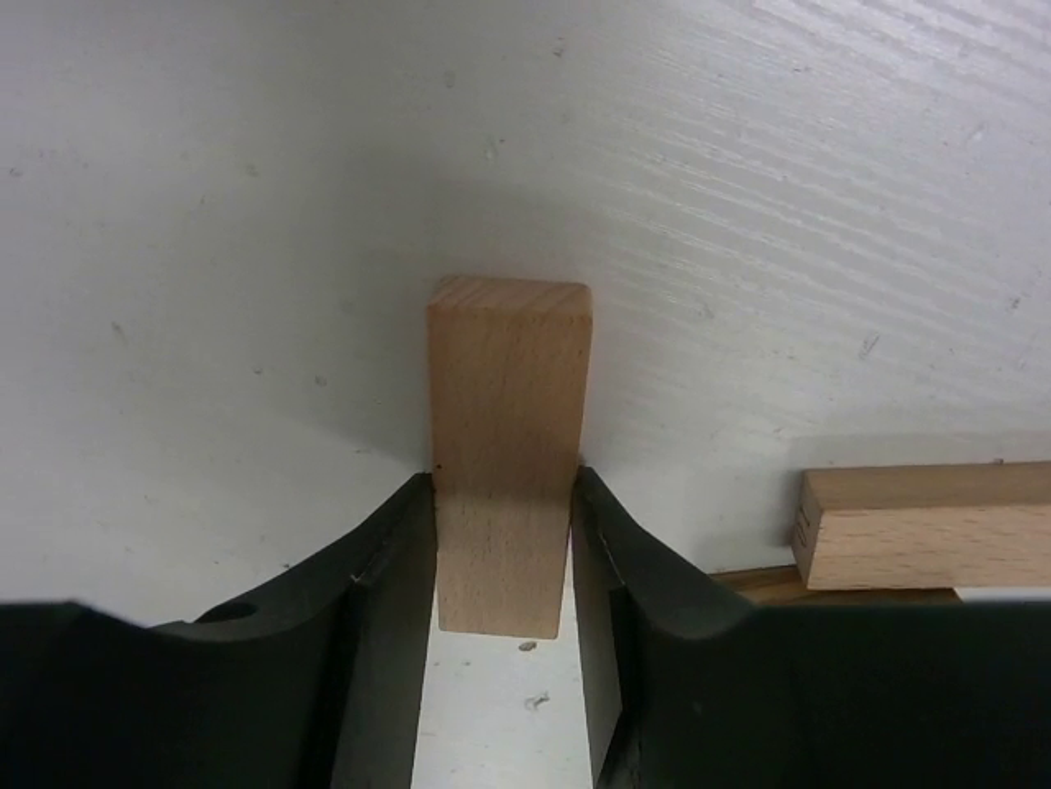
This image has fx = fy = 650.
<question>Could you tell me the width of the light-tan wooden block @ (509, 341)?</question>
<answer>2.9 centimeters.</answer>
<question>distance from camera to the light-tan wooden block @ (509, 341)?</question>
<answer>12.0 centimeters.</answer>
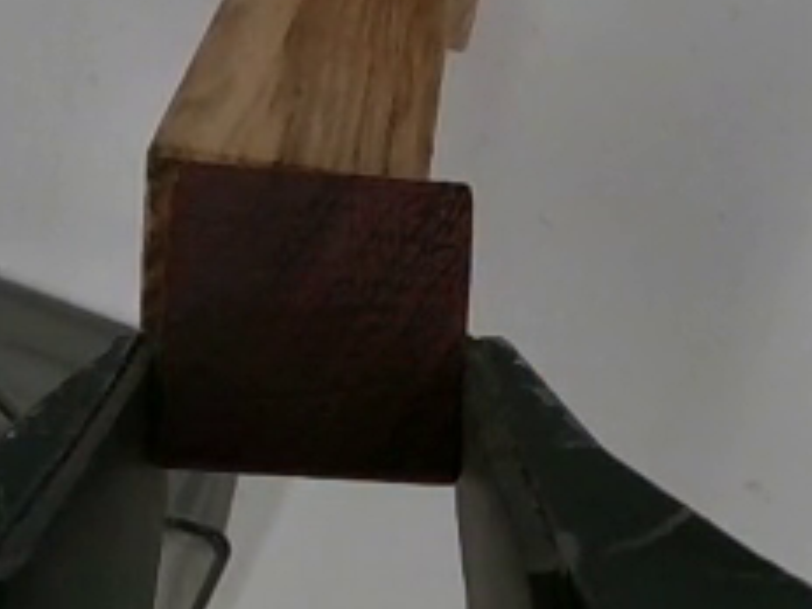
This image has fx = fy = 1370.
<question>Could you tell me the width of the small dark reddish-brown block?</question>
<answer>3.0 centimeters.</answer>
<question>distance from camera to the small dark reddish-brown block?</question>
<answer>13.0 centimeters.</answer>
